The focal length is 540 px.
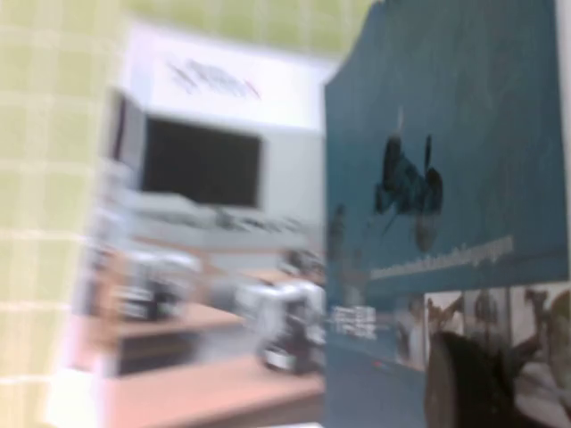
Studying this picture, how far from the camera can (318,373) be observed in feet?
1.10

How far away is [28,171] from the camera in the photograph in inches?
12.65

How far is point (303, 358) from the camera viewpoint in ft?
1.09

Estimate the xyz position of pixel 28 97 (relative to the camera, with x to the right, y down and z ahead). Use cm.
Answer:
(-15.0, -7.4, 32.6)

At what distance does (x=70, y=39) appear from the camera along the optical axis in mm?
335

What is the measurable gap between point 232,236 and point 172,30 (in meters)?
0.14

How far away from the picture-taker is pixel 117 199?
297mm

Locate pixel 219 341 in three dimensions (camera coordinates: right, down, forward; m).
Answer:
(-0.034, 0.070, 0.309)

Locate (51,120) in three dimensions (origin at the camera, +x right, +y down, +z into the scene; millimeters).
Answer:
(-136, -60, 326)

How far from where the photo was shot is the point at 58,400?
280 millimetres

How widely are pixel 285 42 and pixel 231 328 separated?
0.20m

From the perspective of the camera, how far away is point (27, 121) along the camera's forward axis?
0.32 m

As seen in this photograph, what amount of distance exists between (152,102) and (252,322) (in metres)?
0.14

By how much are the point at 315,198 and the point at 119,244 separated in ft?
0.40

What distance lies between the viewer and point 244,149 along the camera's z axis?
324 millimetres

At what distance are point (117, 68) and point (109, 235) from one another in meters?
0.11

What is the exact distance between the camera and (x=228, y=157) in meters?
0.32
